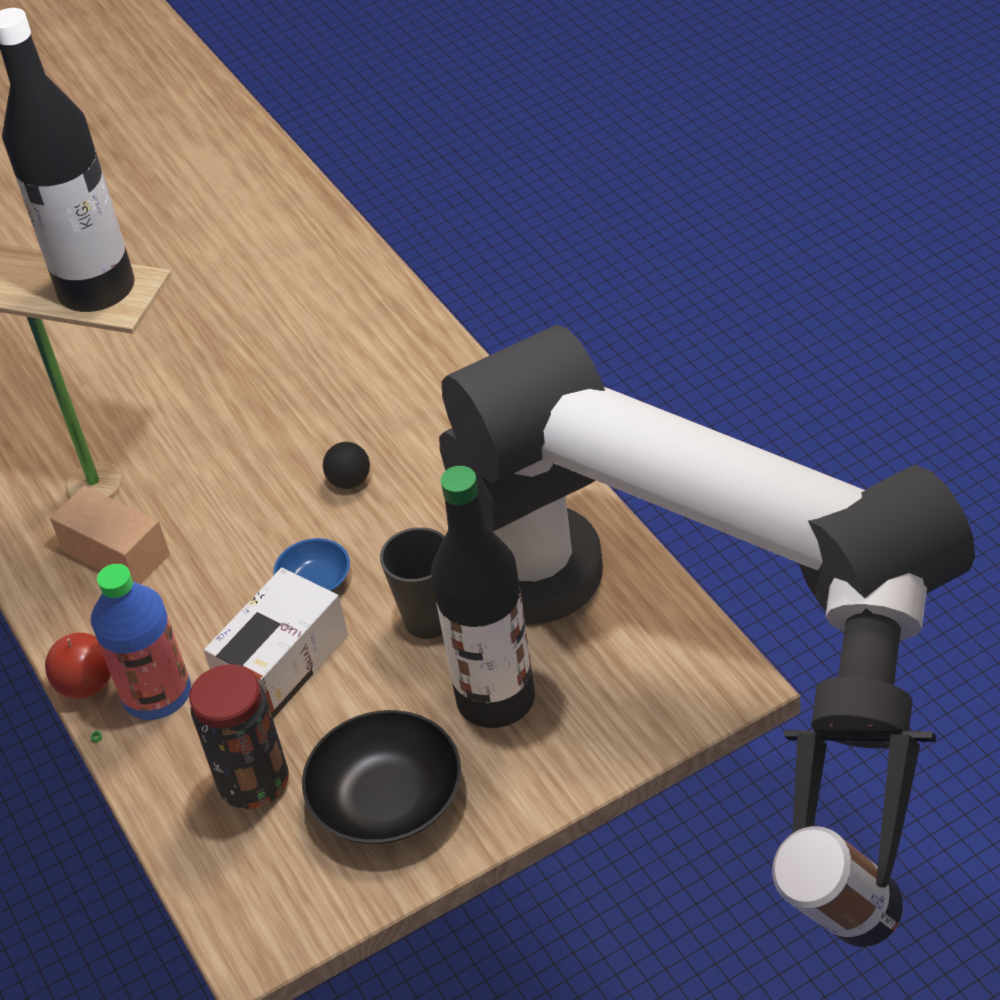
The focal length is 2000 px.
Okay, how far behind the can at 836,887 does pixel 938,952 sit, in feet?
2.9
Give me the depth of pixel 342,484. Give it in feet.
6.9
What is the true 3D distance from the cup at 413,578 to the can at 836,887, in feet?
1.9
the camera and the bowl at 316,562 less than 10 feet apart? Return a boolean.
true
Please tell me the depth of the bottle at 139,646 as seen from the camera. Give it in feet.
6.1
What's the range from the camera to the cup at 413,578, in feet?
6.5
